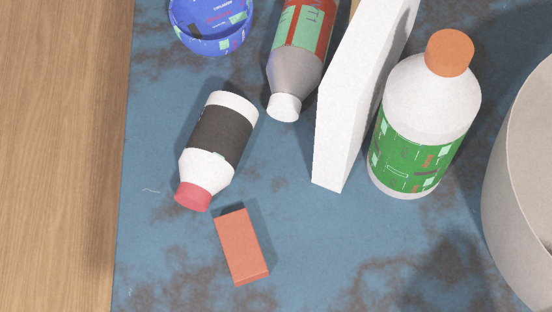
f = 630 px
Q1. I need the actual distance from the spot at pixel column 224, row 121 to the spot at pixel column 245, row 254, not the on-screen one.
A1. 4.5 inches

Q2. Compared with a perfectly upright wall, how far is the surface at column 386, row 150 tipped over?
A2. 0°

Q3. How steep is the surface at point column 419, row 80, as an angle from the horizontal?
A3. 59°

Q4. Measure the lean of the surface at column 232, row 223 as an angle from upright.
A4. 90°

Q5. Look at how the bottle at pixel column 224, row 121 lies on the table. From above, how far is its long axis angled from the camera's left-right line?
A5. 70°

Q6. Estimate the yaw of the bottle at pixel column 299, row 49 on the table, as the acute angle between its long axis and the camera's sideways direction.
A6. 77°

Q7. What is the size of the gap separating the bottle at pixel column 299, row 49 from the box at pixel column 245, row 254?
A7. 3.6 inches

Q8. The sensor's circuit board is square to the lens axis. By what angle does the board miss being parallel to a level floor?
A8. 25°

